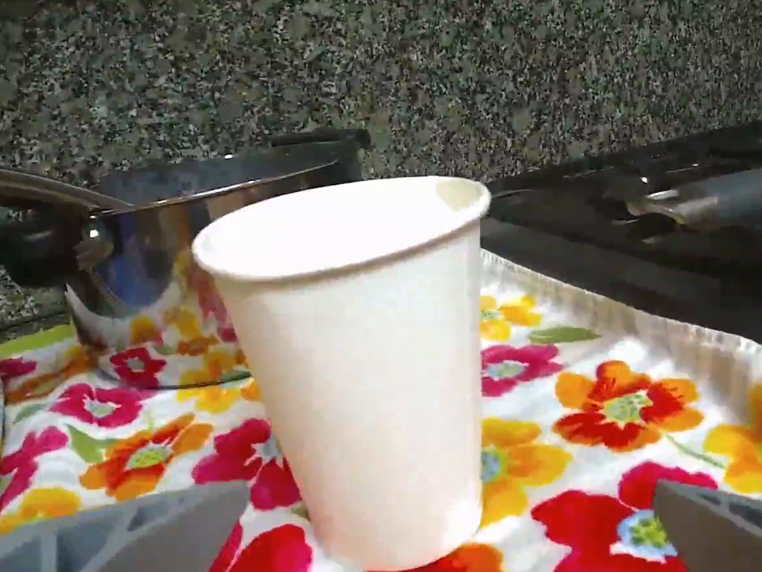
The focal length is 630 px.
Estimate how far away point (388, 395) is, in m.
0.163
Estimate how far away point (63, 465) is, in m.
0.261
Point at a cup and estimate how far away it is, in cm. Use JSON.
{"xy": [347, 287], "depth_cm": 14.6}
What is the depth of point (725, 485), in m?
0.207
